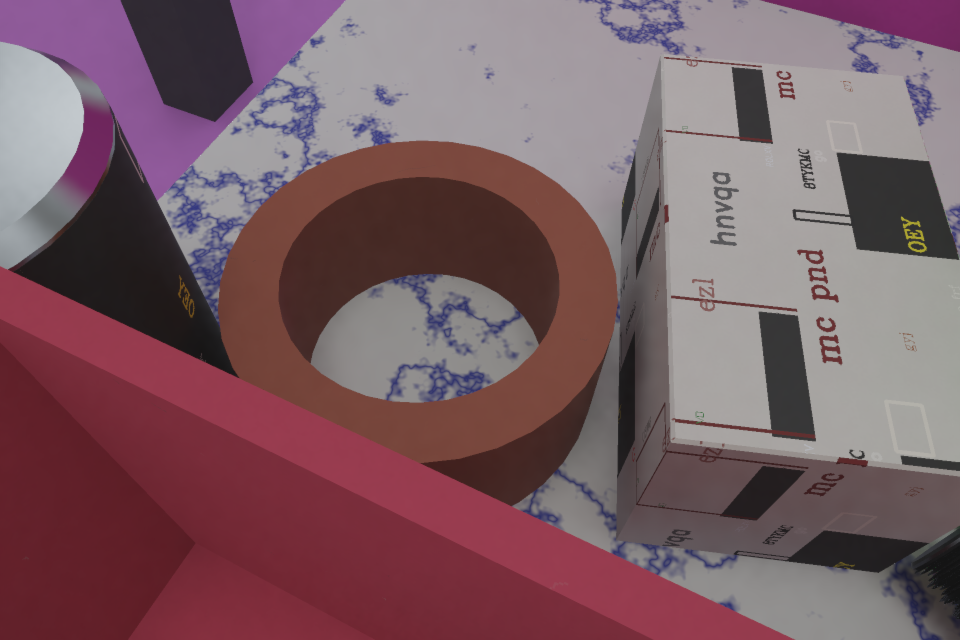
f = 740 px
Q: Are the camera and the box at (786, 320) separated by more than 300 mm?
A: No
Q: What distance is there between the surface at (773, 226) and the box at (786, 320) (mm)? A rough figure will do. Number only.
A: 29
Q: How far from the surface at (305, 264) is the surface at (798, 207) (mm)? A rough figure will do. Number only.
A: 138
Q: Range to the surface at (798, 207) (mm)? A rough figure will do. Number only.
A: 192
